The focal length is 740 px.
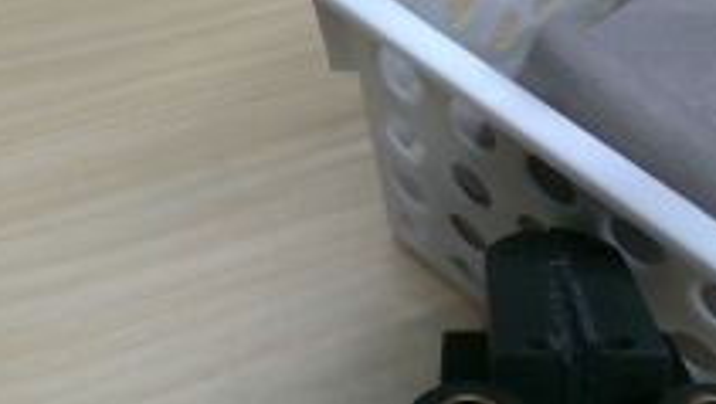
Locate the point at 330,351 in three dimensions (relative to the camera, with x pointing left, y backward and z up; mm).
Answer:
(5, -154, -31)

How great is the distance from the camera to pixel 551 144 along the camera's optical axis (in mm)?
81

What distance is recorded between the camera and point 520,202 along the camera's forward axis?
0.326ft

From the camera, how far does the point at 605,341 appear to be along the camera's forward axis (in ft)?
0.24

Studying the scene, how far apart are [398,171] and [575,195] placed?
0.04 metres

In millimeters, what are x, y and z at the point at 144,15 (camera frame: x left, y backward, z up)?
(57, -216, 50)

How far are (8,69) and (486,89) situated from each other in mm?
161

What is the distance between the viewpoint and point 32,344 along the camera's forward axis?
161 mm

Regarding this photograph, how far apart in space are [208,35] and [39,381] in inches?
3.89

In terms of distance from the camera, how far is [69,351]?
0.525 feet

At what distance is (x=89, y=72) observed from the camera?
0.20 meters

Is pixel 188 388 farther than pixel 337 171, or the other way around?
pixel 337 171

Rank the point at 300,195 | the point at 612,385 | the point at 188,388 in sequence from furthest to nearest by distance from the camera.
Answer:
1. the point at 300,195
2. the point at 188,388
3. the point at 612,385

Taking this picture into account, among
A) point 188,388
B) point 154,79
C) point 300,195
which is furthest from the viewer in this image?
point 154,79

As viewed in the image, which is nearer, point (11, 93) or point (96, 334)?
point (96, 334)

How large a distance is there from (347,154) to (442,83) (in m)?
0.10

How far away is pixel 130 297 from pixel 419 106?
93 millimetres

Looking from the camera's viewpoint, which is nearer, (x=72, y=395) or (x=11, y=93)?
(x=72, y=395)

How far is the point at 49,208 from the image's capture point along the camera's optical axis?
0.593 ft

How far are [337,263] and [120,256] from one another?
48 millimetres

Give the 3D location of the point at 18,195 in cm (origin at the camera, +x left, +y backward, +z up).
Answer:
(7.6, -18.4, 0.1)

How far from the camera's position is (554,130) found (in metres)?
0.08

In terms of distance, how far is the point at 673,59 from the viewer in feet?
0.56
